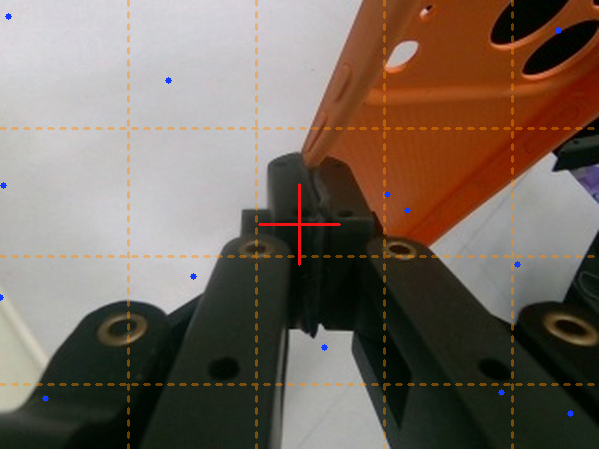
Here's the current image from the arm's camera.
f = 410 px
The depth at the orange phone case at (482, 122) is 13.9cm.
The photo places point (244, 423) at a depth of 4.5cm.
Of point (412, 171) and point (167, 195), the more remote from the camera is point (167, 195).
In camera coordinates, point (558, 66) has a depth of 12.6cm.
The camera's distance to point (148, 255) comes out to 23.8cm.
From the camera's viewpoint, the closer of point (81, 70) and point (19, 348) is point (19, 348).
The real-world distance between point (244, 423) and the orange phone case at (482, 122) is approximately 12.9cm.
